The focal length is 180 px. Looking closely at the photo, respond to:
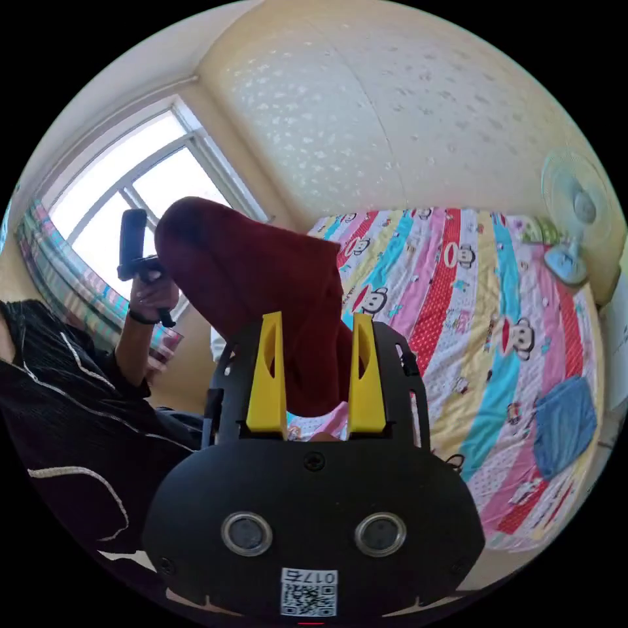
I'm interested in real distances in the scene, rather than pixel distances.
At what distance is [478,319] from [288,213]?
7.062ft

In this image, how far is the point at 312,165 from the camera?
4.340 feet

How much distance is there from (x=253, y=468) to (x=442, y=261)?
1.054 metres

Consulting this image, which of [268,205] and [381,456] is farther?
[268,205]

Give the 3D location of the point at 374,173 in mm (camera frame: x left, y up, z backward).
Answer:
(-467, 1124, -1109)

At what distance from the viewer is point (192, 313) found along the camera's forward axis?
5.209 feet

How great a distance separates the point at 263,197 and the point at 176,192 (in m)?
0.963

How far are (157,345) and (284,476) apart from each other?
197.3 cm

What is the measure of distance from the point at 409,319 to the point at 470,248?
1.890ft

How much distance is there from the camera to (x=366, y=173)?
1145 millimetres

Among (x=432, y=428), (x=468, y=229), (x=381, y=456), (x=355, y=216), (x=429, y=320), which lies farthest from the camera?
(x=355, y=216)

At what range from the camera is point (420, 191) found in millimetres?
1010

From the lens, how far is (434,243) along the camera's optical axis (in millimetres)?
879

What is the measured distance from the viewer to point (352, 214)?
1.551 m

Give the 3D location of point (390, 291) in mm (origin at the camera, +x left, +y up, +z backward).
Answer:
(-367, 132, -825)

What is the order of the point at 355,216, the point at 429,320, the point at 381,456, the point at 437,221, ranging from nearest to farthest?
1. the point at 381,456
2. the point at 429,320
3. the point at 437,221
4. the point at 355,216

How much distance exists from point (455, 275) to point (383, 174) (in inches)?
38.50

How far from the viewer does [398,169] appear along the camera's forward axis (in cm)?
97.1

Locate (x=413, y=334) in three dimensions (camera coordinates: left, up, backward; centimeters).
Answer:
(-38.2, -5.9, -64.6)

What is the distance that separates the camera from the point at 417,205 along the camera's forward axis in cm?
111.5

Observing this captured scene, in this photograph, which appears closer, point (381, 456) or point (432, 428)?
point (381, 456)

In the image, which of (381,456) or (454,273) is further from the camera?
(454,273)

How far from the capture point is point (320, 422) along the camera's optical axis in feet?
1.953
